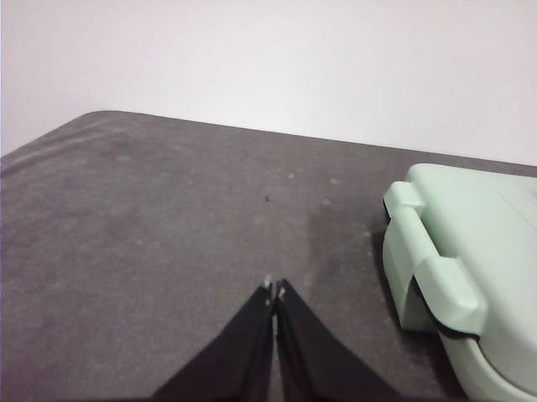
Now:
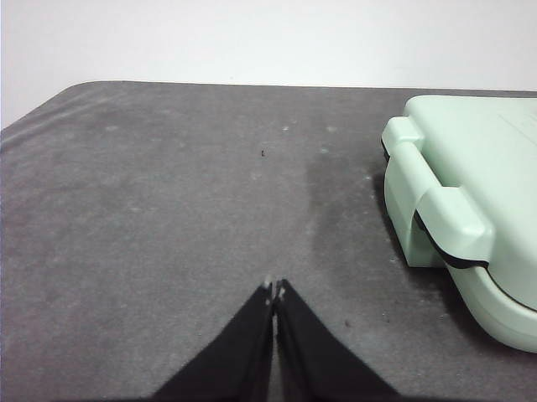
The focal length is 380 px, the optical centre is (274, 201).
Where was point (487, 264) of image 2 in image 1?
[478, 338]
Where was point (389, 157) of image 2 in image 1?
[390, 219]
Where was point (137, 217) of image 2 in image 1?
[140, 250]
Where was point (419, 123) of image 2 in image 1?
[421, 190]
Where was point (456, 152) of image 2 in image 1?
[454, 223]
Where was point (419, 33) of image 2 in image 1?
[424, 100]
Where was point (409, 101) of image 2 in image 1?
[412, 167]
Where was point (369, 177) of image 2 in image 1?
[368, 234]
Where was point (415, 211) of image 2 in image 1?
[413, 276]
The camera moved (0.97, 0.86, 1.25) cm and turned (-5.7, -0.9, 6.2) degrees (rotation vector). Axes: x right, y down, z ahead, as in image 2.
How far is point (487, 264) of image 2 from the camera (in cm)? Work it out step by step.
Match in image 1: (478, 338)
Lens distortion: small
With the camera's turn undone = (478, 338) rotated by (5.7, 0.9, -6.2) degrees = (491, 275)
Shift in y = 275 - 264 = 11 px
Pixels from centre = 275 - 201 = 74 px
Depth = (focal length * move down - pixels from centre * move ahead) / shift = (380 * 0.86 - 74 * 1.25) / 11 = (326.8 - 92.5) / 11 = 234.3 / 11 = 21.3 cm
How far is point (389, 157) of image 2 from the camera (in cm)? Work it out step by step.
Match in image 1: (390, 219)
Lens distortion: small
With the camera's turn undone = (390, 219) rotated by (5.7, 0.9, -6.2) degrees = (396, 168)
Shift in y = 168 - 157 = 11 px
Pixels from centre = 168 - 201 = -33 px
Depth = (focal length * move down - pixels from centre * move ahead) / shift = (380 * 0.86 - (-33) * 1.25) / 11 = (326.8 - (-41.25)) / 11 = 368.05 / 11 = 33.5 cm
